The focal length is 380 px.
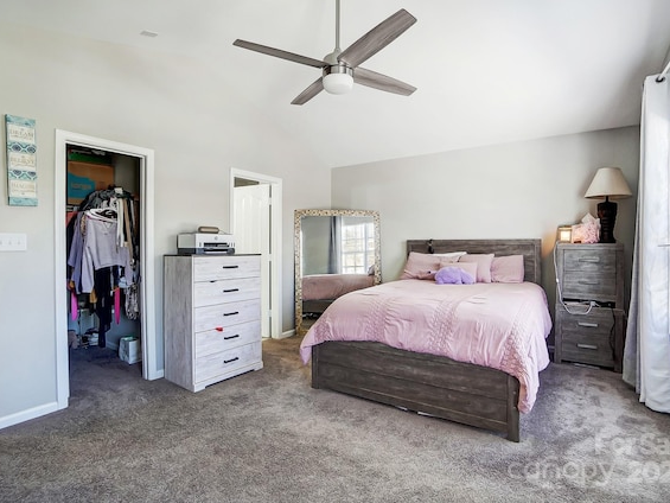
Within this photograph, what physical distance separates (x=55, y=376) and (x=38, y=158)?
1545 mm

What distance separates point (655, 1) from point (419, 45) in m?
1.53

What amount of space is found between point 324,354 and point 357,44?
2170 mm

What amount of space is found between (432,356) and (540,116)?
2.79 m

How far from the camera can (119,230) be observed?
3.68 meters

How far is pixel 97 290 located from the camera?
12.3ft

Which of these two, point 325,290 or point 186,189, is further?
point 325,290

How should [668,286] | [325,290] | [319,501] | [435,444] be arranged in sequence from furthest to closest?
[325,290] → [668,286] → [435,444] → [319,501]

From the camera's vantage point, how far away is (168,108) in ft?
11.2

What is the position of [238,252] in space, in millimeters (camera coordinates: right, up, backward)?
(-1157, -6, -4568)

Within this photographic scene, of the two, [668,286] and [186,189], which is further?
[186,189]

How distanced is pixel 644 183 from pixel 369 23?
2.34m

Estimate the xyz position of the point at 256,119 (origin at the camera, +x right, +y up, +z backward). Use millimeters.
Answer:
(-882, 1494, -4273)

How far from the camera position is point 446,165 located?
183 inches

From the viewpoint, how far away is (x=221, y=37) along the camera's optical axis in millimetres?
3178

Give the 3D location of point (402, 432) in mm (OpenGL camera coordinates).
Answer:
(420, -1120, -2337)

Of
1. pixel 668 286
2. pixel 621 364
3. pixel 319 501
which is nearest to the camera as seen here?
pixel 319 501

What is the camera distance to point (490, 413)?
7.50 feet

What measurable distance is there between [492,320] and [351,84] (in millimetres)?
1717

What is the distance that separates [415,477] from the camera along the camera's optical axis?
74.3 inches

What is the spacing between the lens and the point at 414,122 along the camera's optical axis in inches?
166

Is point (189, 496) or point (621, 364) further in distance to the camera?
point (621, 364)

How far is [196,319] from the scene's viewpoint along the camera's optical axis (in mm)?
3060
